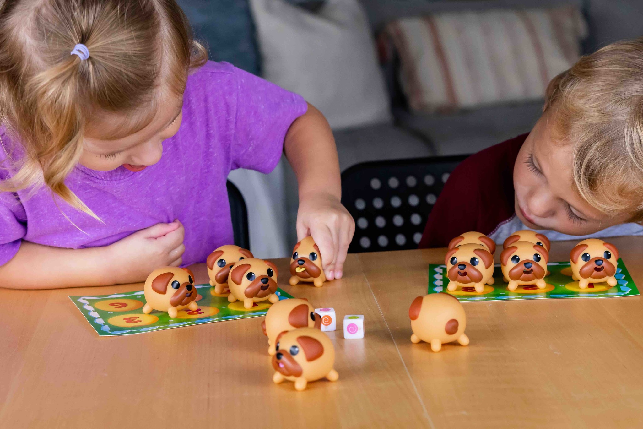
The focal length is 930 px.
Operator: Give me the range from the camera to the green game board card @ (139, 323).
(A) 230.1cm (B) 140.8cm (C) 86.1cm
Robot: C
Operator: Could you check which is nearer to the camera, the striped pillow @ (483, 55) or the tan pug toy figurine @ (303, 357)?
(A) the striped pillow (B) the tan pug toy figurine
Robot: B
Operator: Depth reading at the perforated chair backrest @ (393, 200)?
(A) 126.1cm (B) 259.5cm
Robot: A
